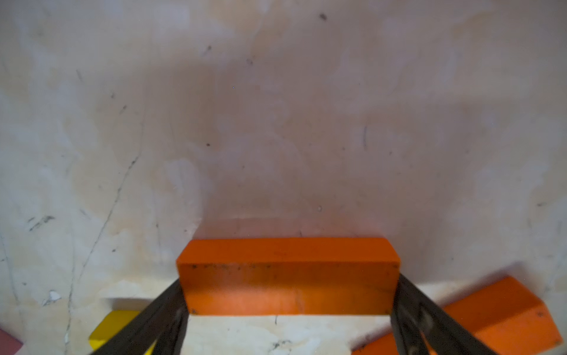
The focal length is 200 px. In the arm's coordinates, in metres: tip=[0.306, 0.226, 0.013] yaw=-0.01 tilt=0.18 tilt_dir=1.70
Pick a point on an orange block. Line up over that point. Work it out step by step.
Orange block: pixel (288, 276)
Spot straight below the gripper: (285, 289)
Offset right in the picture ≈ 0.001 m
Offset up in the picture ≈ 0.019 m
Picture right, in the arm's axes = (cos(yaw), sin(yaw)) = (cos(-0.01), sin(-0.01)) = (1.000, -0.010)
Picture up, in the arm's axes = (-sin(yaw), cos(yaw)) = (0.010, 1.000)
Move = offset right * picture right + offset up * picture up = 0.001 * (1.000, -0.010) + 0.019 * (0.010, 1.000) = (0.001, 0.019) m
New position = tip + move = (0.306, 0.226) + (0.001, 0.019) = (0.307, 0.245) m
Length of the move = sqrt(0.001^2 + 0.019^2) = 0.019 m
Lined up before moving (within 0.02 m)? 0.019 < 0.02, so yes
